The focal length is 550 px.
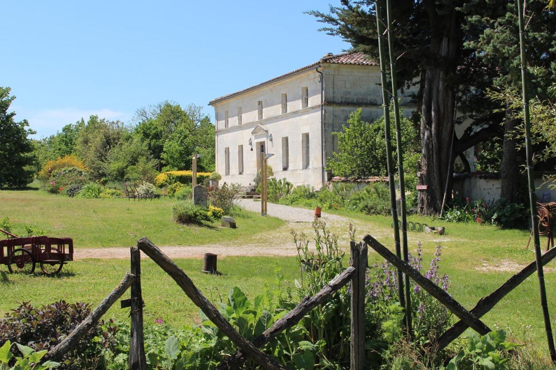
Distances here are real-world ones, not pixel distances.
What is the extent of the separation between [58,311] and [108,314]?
2.45m

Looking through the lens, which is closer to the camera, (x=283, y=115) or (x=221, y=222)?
(x=221, y=222)

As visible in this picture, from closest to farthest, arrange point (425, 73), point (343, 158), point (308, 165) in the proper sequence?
point (425, 73) → point (343, 158) → point (308, 165)

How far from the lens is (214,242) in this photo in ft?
52.3

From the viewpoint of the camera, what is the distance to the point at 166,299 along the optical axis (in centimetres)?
752

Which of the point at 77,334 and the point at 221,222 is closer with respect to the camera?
the point at 77,334

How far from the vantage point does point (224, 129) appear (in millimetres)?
43086

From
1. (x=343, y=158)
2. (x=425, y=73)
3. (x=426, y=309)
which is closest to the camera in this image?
(x=426, y=309)

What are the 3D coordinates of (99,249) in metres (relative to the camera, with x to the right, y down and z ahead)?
(-4.46, 1.62, 13.87)

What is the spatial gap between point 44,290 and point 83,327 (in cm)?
501

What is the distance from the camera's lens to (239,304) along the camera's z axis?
4.30 metres

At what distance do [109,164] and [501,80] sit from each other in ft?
122

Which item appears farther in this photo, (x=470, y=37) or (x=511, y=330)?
(x=470, y=37)

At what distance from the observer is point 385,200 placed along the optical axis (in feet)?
76.4

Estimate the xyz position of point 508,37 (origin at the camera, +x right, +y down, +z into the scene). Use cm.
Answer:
(644, -414, 1529)

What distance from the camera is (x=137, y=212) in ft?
68.1

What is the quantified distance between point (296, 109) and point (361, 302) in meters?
30.7

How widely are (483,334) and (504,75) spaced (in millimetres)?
12916

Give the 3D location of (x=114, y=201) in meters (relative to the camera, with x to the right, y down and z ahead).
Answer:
(-7.89, 0.81, 26.83)

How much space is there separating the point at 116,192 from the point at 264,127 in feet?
35.8

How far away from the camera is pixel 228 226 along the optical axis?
60.9 feet

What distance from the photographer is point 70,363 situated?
375cm

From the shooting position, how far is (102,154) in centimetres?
5353
